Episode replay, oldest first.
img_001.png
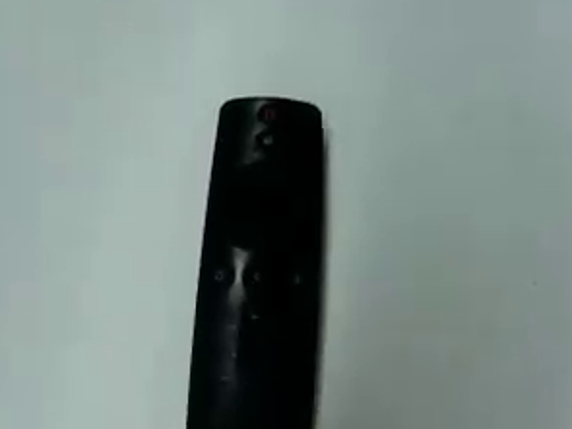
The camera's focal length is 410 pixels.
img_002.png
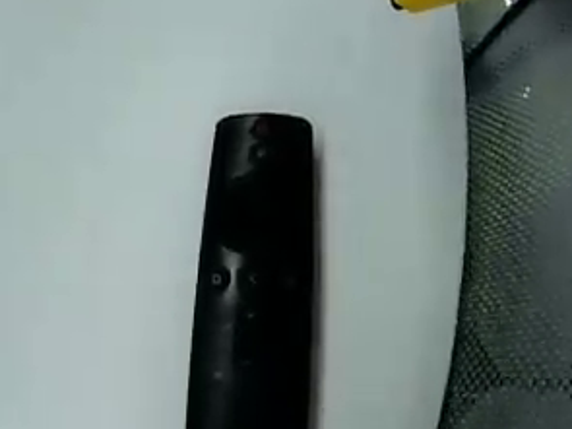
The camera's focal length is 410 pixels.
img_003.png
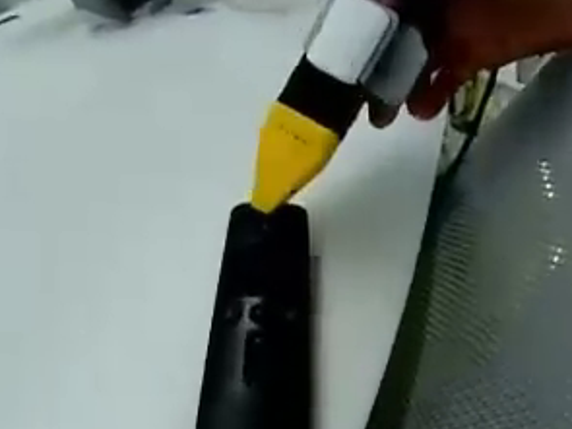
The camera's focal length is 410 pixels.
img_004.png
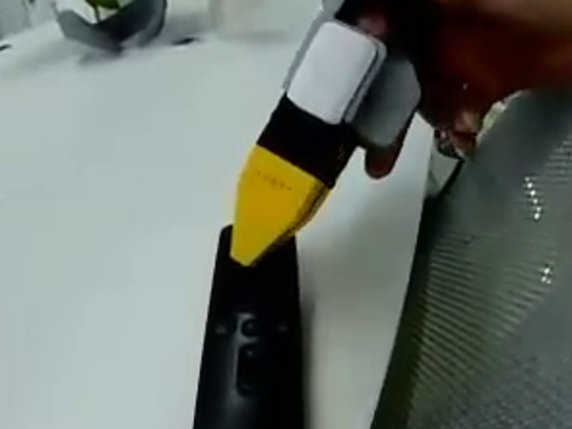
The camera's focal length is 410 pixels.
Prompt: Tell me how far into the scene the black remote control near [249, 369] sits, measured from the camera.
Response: 13.3 cm

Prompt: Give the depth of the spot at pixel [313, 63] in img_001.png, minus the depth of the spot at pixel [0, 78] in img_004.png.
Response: -34.3 cm

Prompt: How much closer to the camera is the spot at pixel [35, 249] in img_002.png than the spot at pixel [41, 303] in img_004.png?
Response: 2.8 cm

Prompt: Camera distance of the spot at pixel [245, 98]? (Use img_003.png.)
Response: 32.4 cm

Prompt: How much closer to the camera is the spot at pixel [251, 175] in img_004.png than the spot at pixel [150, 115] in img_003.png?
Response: 15.1 cm

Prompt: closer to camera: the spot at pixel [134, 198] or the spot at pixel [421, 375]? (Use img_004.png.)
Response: The spot at pixel [421, 375]

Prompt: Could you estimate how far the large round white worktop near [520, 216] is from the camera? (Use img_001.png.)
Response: 15.6 cm

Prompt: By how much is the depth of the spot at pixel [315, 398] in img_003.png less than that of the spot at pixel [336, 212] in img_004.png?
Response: 10.2 cm

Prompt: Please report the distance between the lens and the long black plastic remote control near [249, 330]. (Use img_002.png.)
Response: 11.8 cm

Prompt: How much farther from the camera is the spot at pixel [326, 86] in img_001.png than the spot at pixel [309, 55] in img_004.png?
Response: 4.3 cm

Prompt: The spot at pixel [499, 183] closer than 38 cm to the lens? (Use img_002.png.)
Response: Yes

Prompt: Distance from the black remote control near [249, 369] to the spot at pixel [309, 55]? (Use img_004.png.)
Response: 10.7 cm

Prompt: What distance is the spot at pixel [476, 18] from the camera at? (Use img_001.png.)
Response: 20.0 cm

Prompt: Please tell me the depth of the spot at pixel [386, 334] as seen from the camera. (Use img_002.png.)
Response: 13.6 cm

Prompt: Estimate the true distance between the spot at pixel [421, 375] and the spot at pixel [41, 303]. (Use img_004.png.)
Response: 18.4 cm

